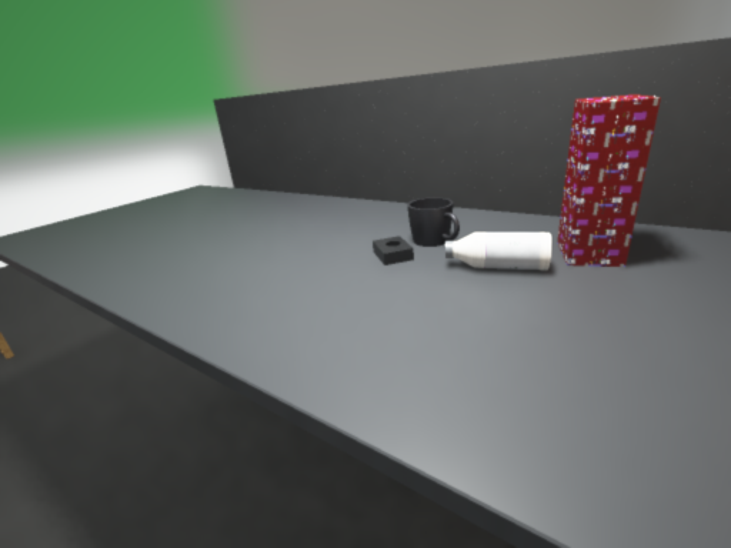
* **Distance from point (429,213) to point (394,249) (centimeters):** 9.8
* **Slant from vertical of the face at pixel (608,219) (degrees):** 0
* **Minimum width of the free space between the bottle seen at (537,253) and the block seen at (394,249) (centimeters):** 6.1
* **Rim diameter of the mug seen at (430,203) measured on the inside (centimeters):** 8.0
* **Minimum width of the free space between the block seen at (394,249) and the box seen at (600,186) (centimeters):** 25.6
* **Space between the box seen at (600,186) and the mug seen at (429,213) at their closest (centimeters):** 17.7
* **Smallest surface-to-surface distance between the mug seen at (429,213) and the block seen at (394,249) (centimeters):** 2.8
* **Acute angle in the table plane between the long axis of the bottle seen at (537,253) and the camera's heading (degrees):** 71
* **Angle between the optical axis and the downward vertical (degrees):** 65
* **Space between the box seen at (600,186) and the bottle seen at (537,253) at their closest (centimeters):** 3.3
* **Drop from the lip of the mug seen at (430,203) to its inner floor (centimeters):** 7.4
